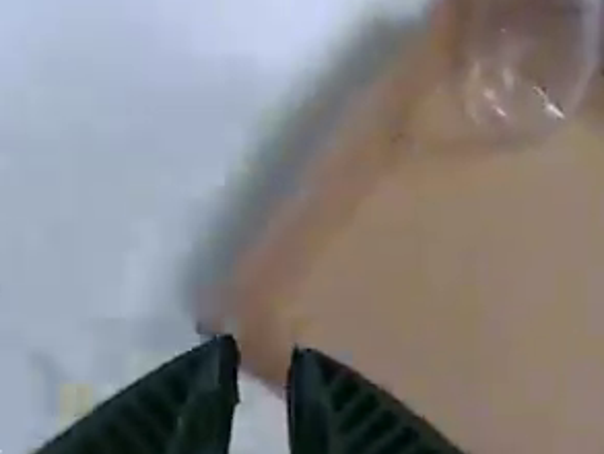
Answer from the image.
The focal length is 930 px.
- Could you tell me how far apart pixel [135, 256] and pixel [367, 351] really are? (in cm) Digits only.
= 8.4
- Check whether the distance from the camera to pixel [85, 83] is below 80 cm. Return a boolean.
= true
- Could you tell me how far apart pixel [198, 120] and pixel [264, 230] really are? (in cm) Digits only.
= 6.4
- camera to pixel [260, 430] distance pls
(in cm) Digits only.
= 29.0
